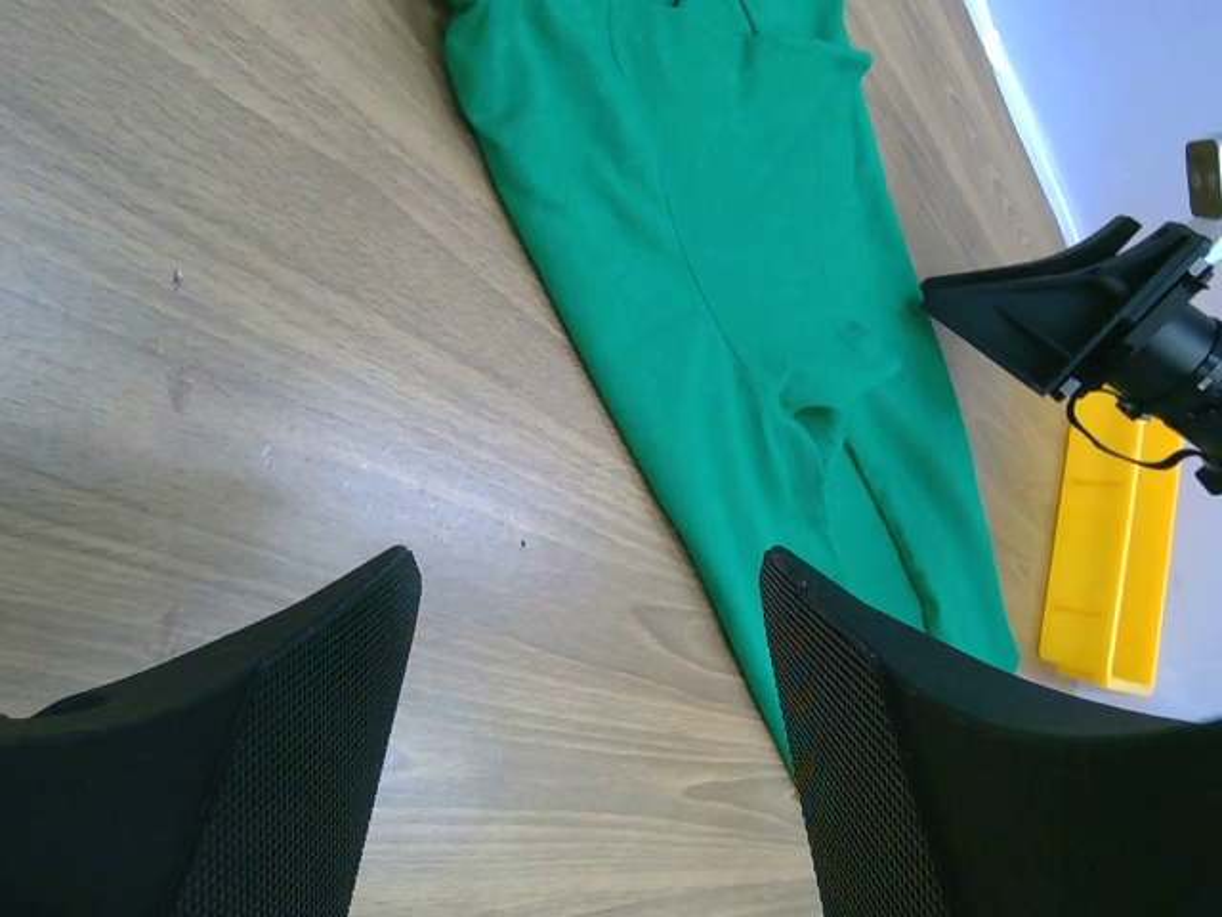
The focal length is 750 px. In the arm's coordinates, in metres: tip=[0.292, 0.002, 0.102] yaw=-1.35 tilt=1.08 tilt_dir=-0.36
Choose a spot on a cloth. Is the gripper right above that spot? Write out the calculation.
Cloth: pixel (680, 151)
Going straight down, the gripper lands at: (365, 515)
Offset right in the picture ~ 0.127 m
Offset up in the picture ~ 0.131 m
Picture right, in the arm's axes = (cos(yaw), sin(yaw)) = (cos(-1.35), sin(-1.35)) = (0.219, -0.976)
Picture up, in the arm's axes = (-sin(yaw), cos(yaw)) = (0.976, 0.219)
Move = offset right * picture right + offset up * picture up = 0.127 * (0.219, -0.976) + 0.131 * (0.976, 0.219) = (0.156, -0.095) m
Target = tip + move = (0.292, 0.002) + (0.156, -0.095) = (0.448, -0.093) m
Length of the move = sqrt(0.156**2 + (-0.095)**2) = 0.183 m
Lined up (within 0.02 m)? 0.183 >= 0.02, so no
